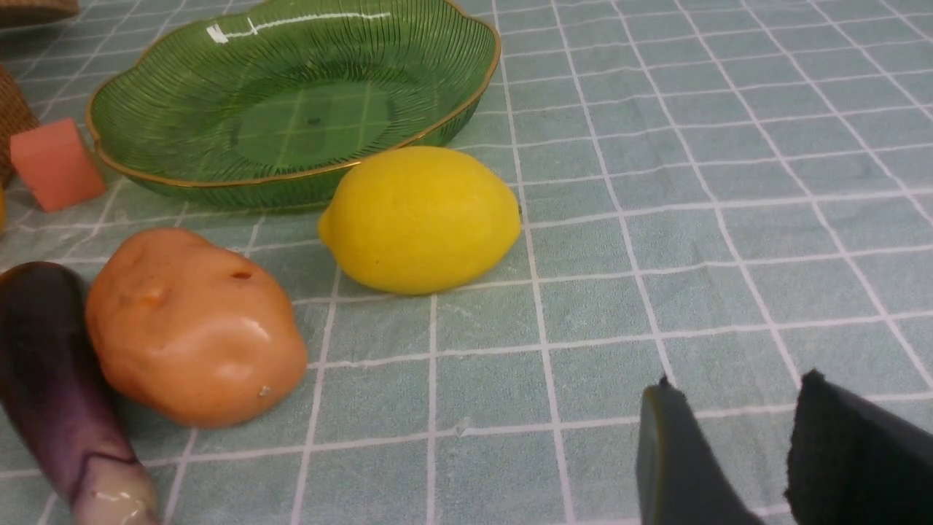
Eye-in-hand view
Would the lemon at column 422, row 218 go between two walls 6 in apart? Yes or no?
yes
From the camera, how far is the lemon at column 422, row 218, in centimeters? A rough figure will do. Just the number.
27
